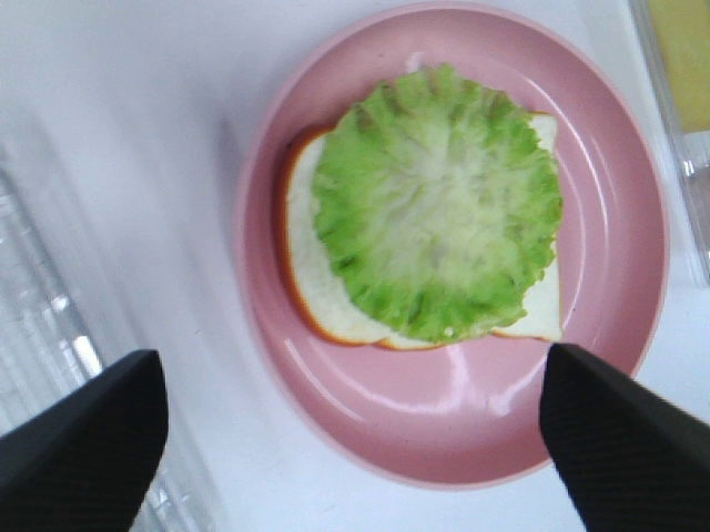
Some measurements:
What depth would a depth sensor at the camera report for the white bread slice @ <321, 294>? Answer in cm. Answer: 22.2
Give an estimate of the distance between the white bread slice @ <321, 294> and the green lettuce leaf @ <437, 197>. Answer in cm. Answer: 6.4
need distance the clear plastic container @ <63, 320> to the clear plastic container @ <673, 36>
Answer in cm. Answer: 31.6
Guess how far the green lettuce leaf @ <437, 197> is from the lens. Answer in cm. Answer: 23.2
